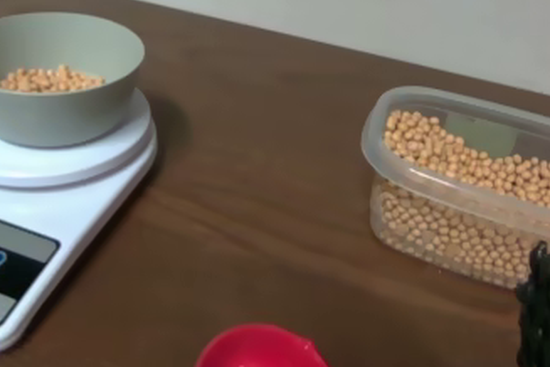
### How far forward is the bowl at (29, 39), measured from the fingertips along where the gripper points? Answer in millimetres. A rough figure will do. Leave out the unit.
304

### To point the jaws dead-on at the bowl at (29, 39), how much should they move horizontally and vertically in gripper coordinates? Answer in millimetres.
left: 154 / down: 38

